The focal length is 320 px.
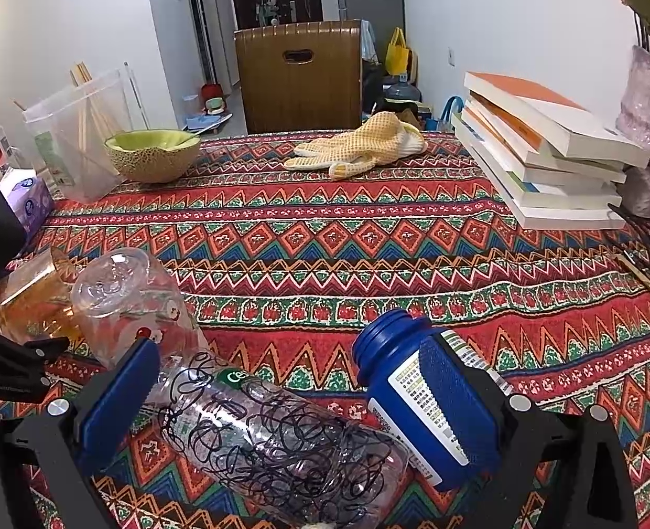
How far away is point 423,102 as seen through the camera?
203.1cm

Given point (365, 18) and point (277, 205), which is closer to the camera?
point (277, 205)

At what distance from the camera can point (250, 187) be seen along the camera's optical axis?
1.246ft

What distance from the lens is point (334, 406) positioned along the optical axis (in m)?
0.189

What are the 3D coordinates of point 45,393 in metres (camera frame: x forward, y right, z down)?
(0.134, -0.171, 0.087)

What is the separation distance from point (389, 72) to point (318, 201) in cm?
247.0

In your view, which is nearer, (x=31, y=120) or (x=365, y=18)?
(x=31, y=120)

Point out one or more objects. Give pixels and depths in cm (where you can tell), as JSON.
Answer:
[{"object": "blue bottle", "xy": [418, 390]}, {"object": "scribbled plastic bottle", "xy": [286, 447], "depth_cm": 11.6}]

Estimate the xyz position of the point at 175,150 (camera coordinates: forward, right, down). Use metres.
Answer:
(0.352, -0.184, -0.140)

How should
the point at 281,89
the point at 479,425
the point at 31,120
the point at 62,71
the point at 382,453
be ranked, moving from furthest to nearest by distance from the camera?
1. the point at 62,71
2. the point at 281,89
3. the point at 31,120
4. the point at 382,453
5. the point at 479,425

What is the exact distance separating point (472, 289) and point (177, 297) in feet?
0.726

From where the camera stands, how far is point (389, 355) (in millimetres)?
154

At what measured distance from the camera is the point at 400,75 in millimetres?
1955

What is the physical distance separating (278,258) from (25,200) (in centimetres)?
40.1

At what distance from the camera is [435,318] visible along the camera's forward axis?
0.765 feet

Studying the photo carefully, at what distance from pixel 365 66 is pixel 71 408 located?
2261 mm

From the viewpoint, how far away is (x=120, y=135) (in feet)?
1.250

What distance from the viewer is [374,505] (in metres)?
0.101
